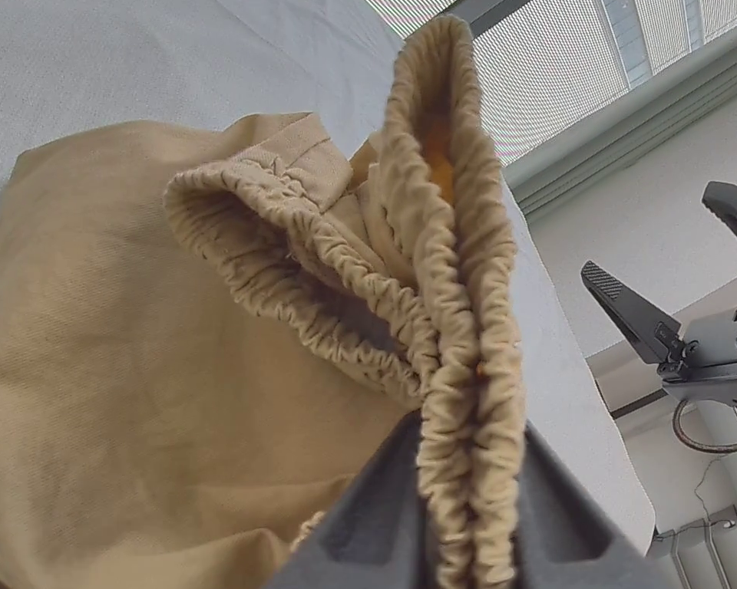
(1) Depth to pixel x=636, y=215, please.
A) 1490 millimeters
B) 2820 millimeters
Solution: A
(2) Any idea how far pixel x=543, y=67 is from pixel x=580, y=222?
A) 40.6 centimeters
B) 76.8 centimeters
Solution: B
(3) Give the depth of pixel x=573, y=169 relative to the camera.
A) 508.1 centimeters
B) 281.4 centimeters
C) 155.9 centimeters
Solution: C
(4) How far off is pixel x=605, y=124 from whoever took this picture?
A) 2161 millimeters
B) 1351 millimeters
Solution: B
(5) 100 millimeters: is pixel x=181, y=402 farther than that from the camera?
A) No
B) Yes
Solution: B
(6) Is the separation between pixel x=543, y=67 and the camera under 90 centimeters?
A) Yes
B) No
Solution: B
